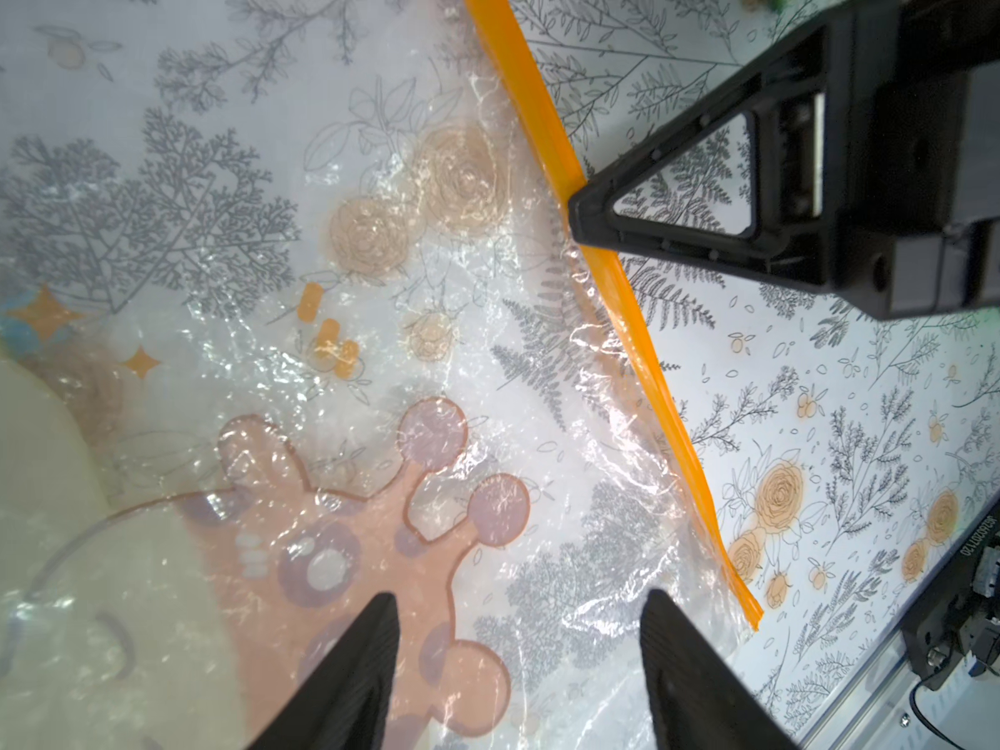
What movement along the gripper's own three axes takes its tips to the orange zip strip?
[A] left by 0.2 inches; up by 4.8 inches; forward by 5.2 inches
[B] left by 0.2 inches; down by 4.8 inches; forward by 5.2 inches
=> A
